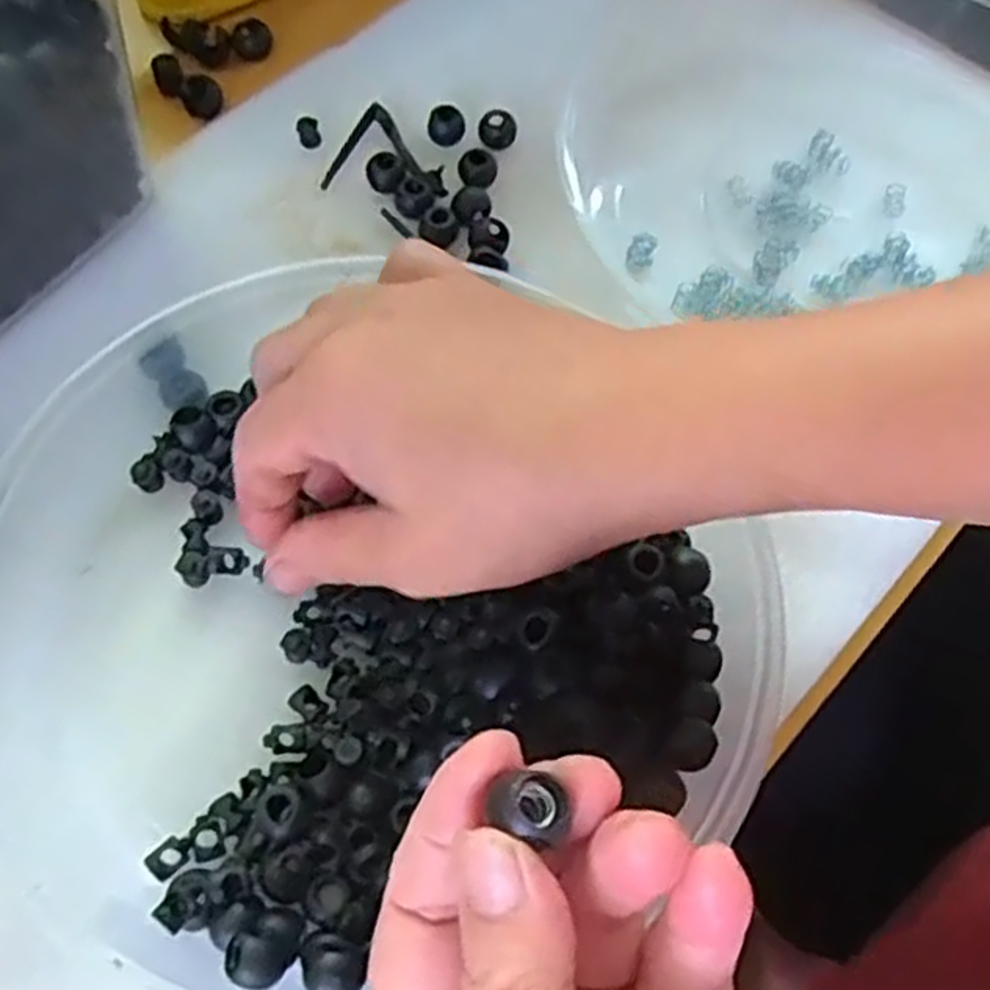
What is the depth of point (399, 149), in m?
0.391
